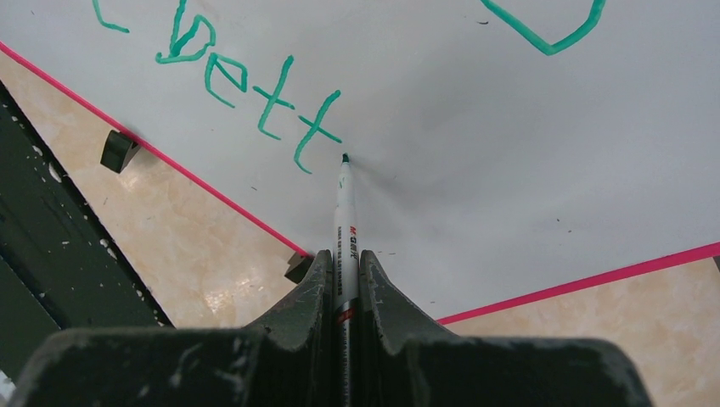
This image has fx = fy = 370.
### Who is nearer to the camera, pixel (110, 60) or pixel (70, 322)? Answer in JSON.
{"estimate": "pixel (110, 60)"}

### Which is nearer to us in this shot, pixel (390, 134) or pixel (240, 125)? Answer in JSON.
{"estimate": "pixel (390, 134)"}

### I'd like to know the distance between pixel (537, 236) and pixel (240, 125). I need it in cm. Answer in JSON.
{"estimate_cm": 15.9}

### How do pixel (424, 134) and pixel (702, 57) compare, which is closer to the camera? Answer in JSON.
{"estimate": "pixel (702, 57)"}

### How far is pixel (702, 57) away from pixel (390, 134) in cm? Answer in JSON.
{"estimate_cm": 10.3}

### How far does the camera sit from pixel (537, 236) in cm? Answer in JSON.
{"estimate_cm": 17.5}

